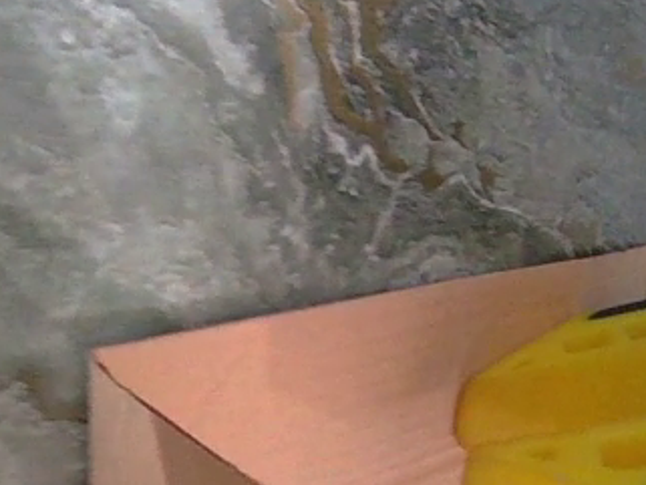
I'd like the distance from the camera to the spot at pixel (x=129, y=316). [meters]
0.112 meters from the camera.
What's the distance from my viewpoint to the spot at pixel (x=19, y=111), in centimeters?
Estimated at 9.7 centimeters.
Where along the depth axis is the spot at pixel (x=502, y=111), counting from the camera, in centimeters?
It's about 15.1 centimeters away.
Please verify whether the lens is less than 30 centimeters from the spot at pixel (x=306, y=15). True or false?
True
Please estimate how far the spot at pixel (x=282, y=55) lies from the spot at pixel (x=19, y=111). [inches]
Somewhere around 1.5 inches.
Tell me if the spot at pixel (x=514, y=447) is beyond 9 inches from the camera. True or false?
False
